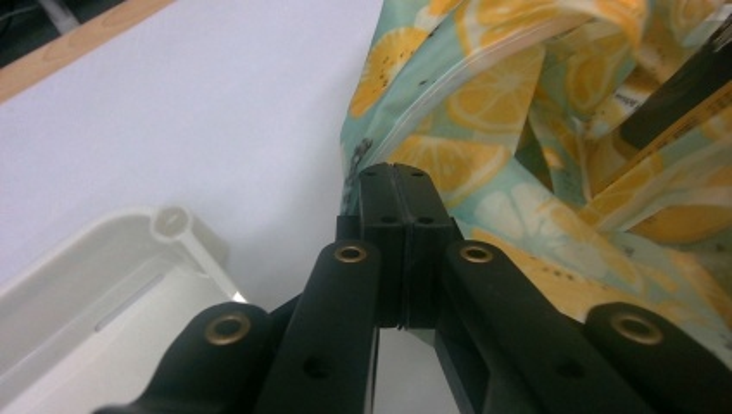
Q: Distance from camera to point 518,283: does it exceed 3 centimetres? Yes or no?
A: yes
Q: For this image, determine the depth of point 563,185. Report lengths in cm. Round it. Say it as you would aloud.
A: seventeen centimetres
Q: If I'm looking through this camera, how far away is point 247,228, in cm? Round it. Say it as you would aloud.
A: eighteen centimetres
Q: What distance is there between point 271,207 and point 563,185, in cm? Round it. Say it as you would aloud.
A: fourteen centimetres
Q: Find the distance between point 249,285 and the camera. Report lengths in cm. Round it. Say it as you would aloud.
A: seventeen centimetres
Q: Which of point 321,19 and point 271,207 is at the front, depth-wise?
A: point 271,207
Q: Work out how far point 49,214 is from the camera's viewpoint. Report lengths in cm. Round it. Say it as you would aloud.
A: nineteen centimetres
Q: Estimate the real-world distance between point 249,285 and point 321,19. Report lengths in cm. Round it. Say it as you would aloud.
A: eighteen centimetres
